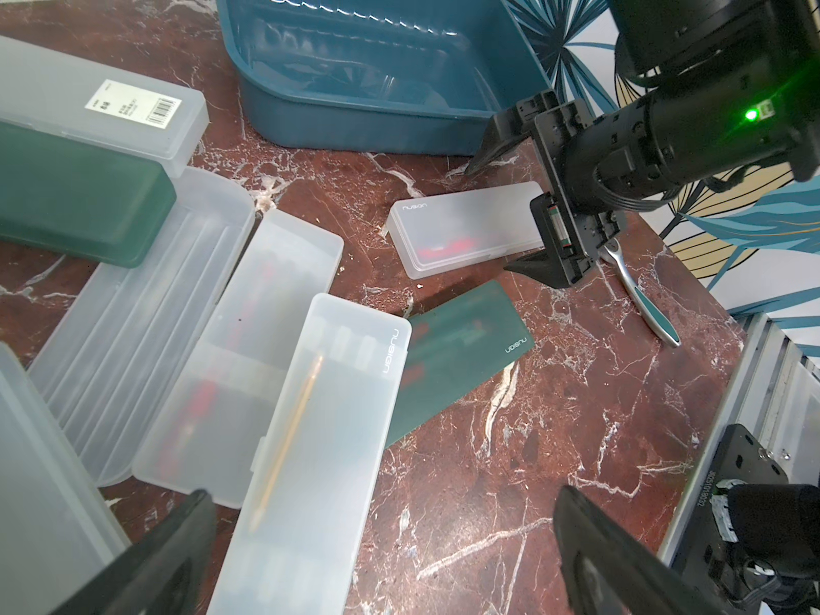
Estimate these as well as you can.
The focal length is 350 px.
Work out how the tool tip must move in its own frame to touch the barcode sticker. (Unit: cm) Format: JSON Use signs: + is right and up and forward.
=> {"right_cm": -19.4, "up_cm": 9.9, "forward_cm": 23.4}
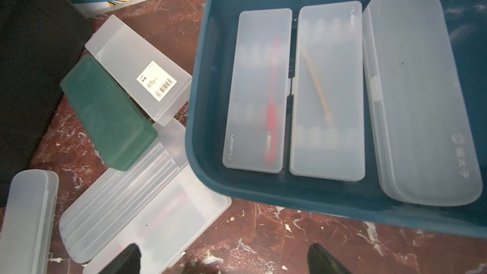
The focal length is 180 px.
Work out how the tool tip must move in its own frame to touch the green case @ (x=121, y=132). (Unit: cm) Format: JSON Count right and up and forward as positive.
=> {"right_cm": -13.0, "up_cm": 0.1, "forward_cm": 15.3}
